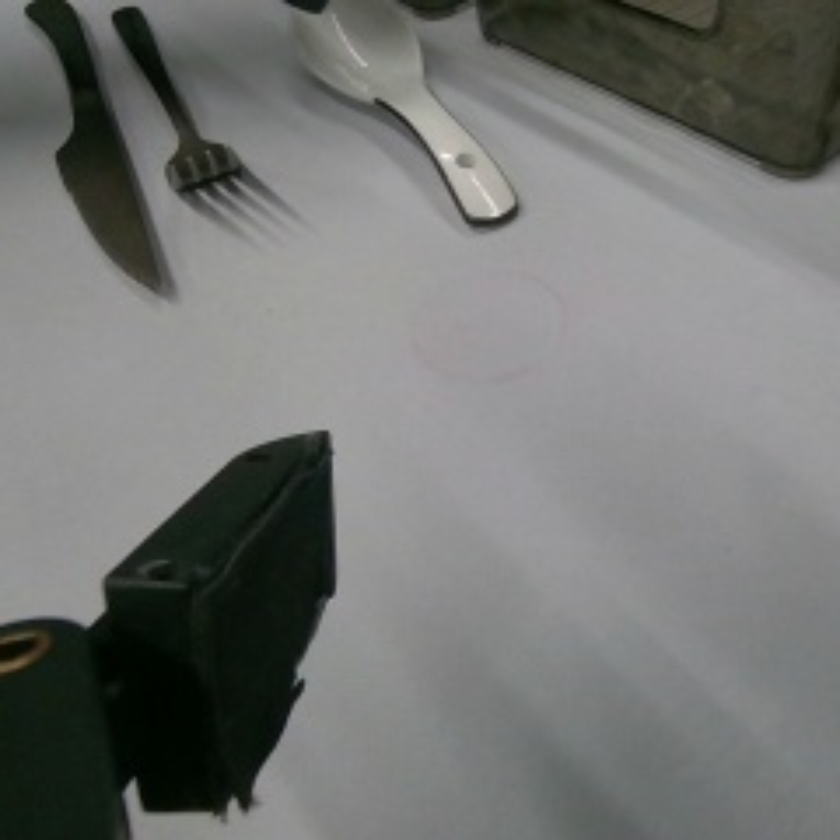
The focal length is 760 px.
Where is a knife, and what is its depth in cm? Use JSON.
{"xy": [96, 166], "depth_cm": 25.4}
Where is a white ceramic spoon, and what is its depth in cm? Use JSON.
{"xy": [358, 40], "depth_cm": 26.3}
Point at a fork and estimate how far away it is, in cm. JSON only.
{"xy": [201, 166], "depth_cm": 24.7}
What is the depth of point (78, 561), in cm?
15.9
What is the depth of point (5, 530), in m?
0.17
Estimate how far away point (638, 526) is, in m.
0.15
